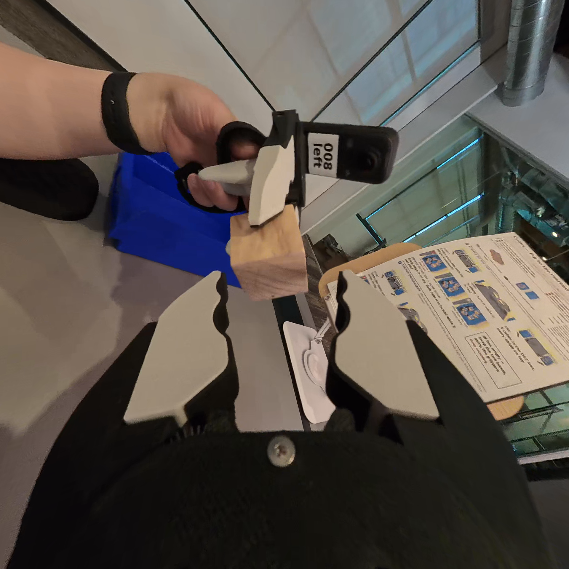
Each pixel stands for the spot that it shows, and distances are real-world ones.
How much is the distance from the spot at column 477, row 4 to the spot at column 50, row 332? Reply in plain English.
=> About 13.1 ft.
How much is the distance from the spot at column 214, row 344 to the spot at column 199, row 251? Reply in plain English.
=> About 1.1 ft.
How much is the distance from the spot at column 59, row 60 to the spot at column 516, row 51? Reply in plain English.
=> About 11.7 ft.
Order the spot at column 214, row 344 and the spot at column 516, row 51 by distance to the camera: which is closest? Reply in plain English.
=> The spot at column 214, row 344 is the nearer one.
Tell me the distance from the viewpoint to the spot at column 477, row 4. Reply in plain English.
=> It's roughly 7.5 ft from the lens.
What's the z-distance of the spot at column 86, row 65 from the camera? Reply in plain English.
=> The depth is 5.7 ft.
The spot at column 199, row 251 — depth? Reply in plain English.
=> About 1.3 ft from the camera.
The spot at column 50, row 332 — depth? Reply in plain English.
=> The camera is 0.8 ft from the spot at column 50, row 332.
